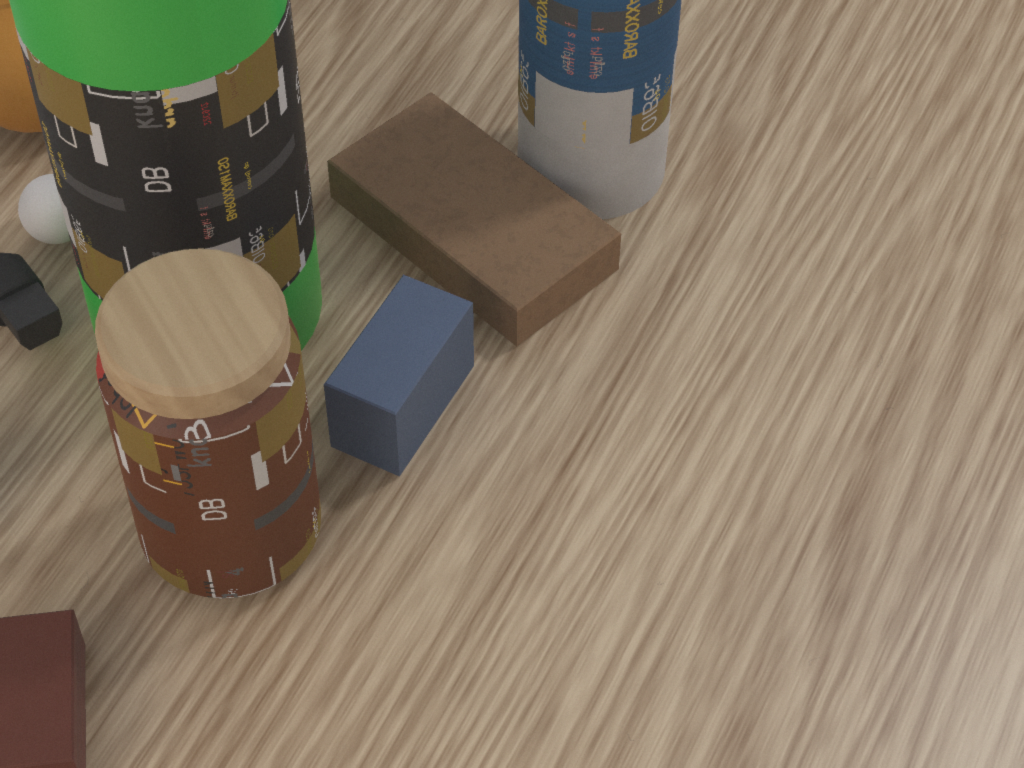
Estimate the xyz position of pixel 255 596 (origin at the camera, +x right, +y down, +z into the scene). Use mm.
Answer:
(-88, 73, 683)

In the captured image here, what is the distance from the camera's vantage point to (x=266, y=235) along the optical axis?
686 mm

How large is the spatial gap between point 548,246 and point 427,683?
0.181m

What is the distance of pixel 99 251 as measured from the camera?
68.4 centimetres

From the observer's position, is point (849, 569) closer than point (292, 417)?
No

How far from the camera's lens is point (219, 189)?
65.5 centimetres

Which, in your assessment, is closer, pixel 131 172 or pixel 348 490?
pixel 131 172

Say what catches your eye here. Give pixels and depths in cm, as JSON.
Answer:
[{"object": "jar", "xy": [210, 421], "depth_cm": 60.2}, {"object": "box", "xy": [474, 217], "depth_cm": 76.0}]

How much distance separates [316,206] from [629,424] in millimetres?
162

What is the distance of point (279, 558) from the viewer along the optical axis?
669mm

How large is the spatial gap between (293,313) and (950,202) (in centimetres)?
26.9

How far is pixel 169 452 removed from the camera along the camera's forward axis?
60.9cm

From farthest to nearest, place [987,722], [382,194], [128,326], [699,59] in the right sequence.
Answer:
1. [699,59]
2. [382,194]
3. [987,722]
4. [128,326]

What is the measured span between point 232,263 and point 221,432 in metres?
0.055

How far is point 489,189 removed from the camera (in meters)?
0.769

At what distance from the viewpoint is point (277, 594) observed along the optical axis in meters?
0.684

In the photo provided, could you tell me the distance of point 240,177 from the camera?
0.656 m

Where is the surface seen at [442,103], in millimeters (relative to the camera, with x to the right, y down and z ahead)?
(-28, -113, 798)
